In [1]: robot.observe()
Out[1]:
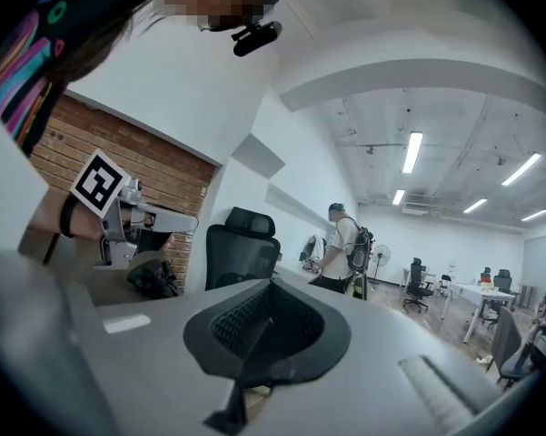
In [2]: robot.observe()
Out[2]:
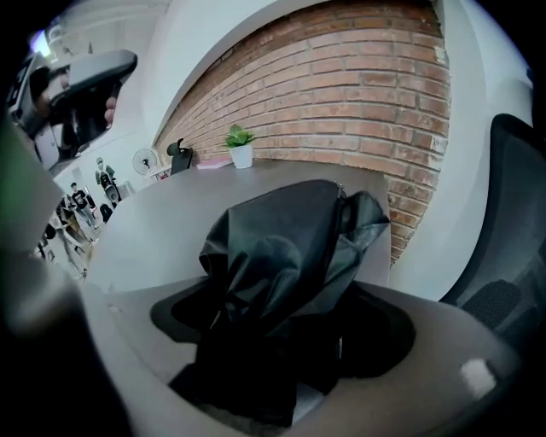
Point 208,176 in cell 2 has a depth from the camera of 0.50 metres.
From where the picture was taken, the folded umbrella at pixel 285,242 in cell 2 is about 0.08 metres away.
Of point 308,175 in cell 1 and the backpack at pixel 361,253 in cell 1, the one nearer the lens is the backpack at pixel 361,253 in cell 1.
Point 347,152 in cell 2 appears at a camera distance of 0.41 metres.
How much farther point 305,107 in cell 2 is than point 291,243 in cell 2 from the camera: 0.33 metres.
